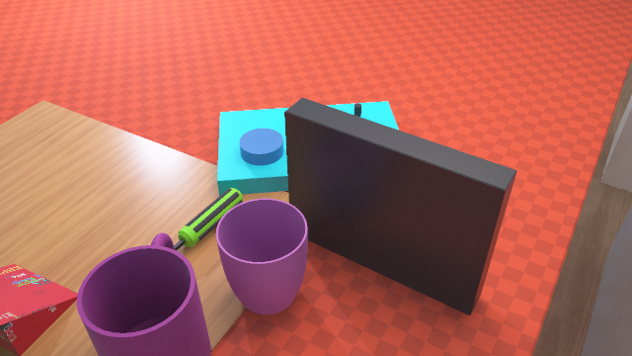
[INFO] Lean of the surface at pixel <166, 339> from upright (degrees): 0°
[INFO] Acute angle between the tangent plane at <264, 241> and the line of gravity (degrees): 10°
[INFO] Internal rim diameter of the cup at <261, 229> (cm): 6.6 centimeters
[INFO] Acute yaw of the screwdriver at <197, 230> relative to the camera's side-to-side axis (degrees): 56°
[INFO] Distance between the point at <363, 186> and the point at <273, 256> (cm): 10.9 centimeters
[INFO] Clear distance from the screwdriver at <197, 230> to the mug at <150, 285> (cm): 2.5 centimeters
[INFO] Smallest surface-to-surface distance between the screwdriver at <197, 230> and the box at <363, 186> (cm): 5.9 centimeters
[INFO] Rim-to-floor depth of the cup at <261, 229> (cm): 7.4 centimeters
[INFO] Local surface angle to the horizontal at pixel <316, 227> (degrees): 90°
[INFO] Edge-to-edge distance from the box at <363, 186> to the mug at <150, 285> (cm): 10.9 centimeters
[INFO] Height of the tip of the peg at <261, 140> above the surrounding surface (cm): 1.5 centimeters
